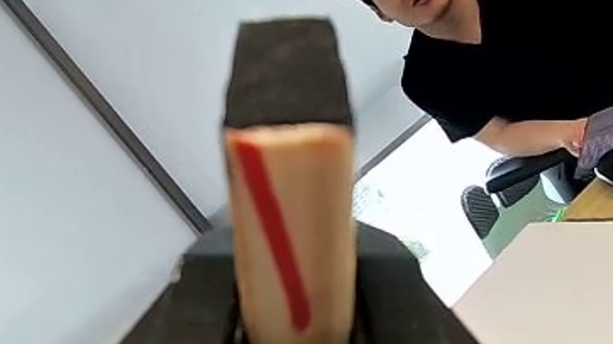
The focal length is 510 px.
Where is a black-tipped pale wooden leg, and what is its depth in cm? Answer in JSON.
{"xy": [285, 219], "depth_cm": 5.6}
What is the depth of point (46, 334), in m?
1.301
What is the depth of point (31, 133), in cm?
132.1
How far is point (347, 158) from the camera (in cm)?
5.4
